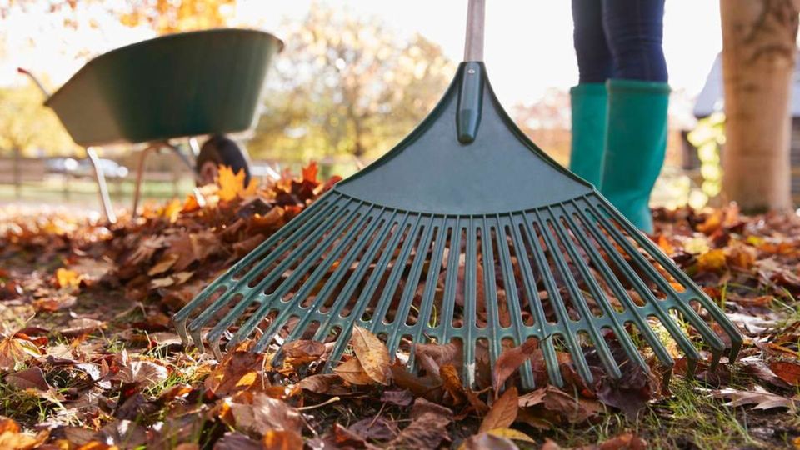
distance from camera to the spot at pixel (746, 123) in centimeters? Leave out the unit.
452

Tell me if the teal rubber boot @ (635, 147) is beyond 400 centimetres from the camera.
no

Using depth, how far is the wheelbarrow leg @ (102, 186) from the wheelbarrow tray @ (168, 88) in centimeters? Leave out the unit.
65

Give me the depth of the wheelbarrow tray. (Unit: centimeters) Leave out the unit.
360

